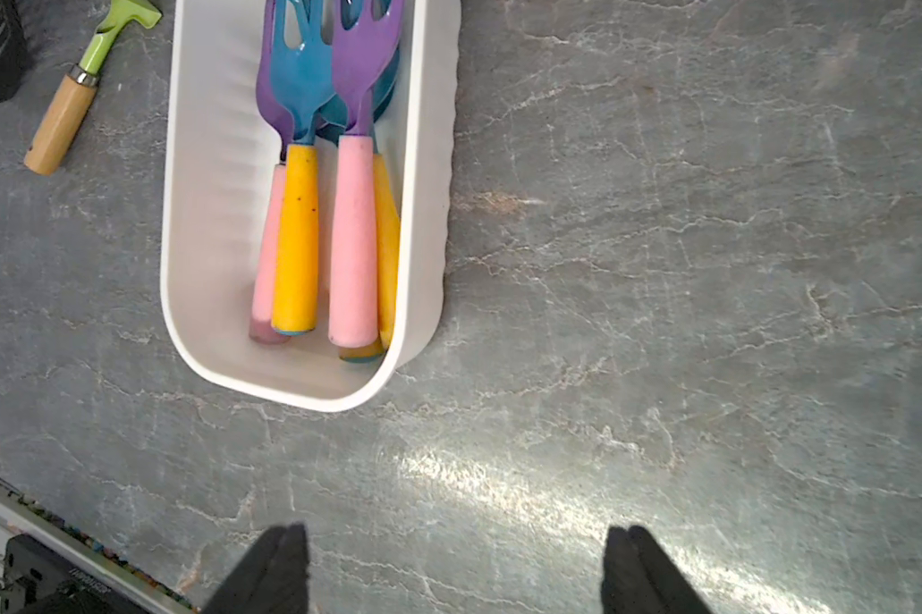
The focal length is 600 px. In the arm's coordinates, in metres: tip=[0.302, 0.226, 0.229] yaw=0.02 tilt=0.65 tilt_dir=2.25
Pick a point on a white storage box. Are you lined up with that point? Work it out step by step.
White storage box: at (221, 155)
Going straight down, the gripper lands at: (641, 356)
Gap right in the image ≈ -0.242 m
Gap up in the image ≈ 0.100 m
Image right, in the arm's axes = (cos(yaw), sin(yaw)) = (cos(0.02), sin(0.02)) = (1.000, 0.020)
Image up, in the arm's axes = (-sin(yaw), cos(yaw)) = (-0.020, 1.000)
Move = gap right * image right + gap up * image up = -0.242 * (1.000, 0.020) + 0.100 * (-0.020, 1.000) = (-0.244, 0.095) m
Target = tip + move = (0.302, 0.226) + (-0.244, 0.095) = (0.058, 0.321) m
Distance to move = sqrt((-0.244)^2 + 0.095^2) = 0.262 m
Lined up (within 0.02 m)? 0.262 >= 0.02, so no
